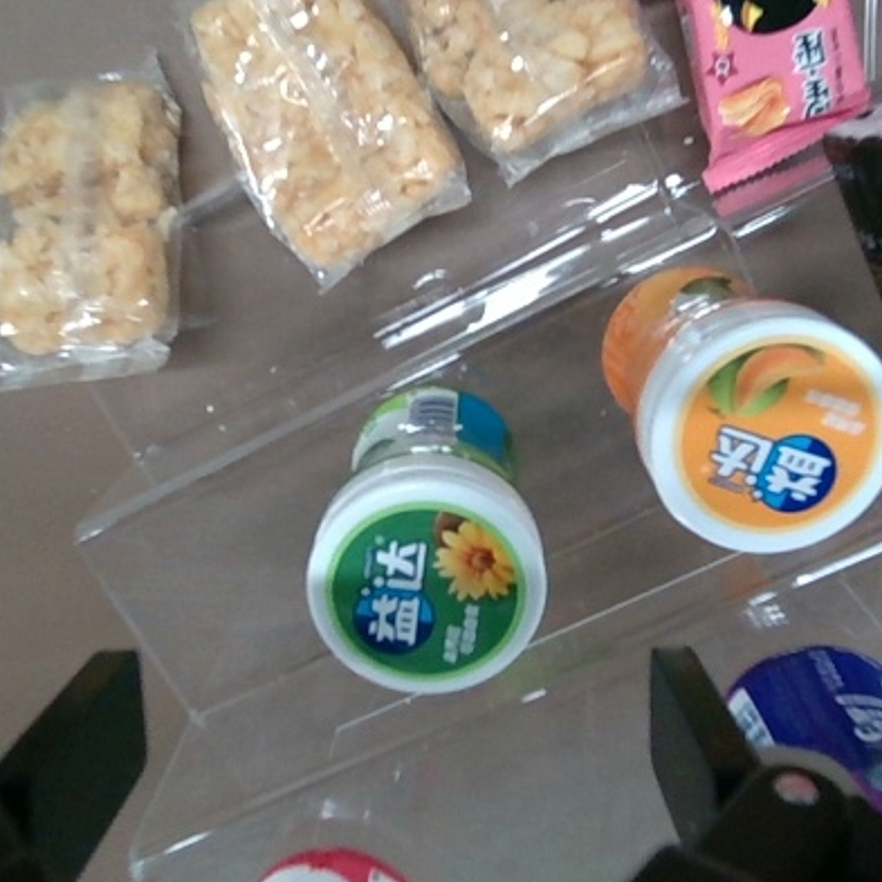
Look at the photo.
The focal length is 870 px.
[INFO] orange-lidded bottle in view: true
[INFO] green gum visible: true
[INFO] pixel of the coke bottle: no coke bottle in this image
